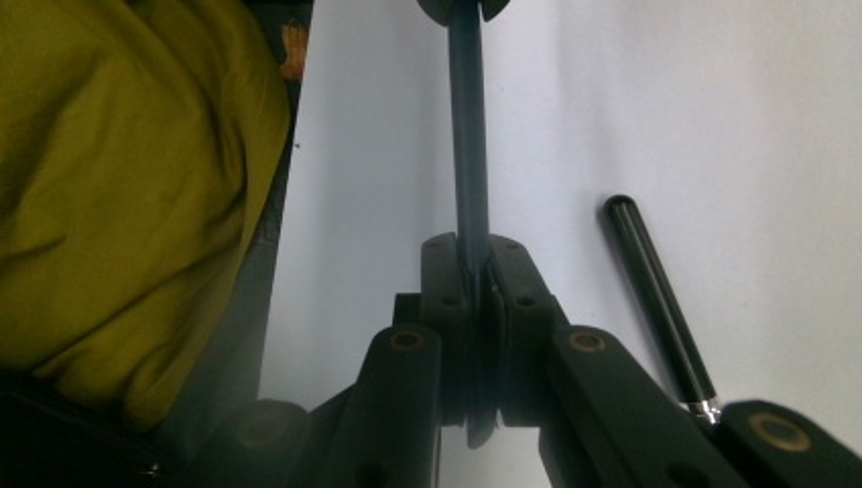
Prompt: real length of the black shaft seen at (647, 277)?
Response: approx. 0.074 metres

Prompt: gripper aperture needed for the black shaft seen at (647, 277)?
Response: approx. 0.011 metres

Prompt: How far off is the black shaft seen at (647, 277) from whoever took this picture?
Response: approx. 0.153 metres

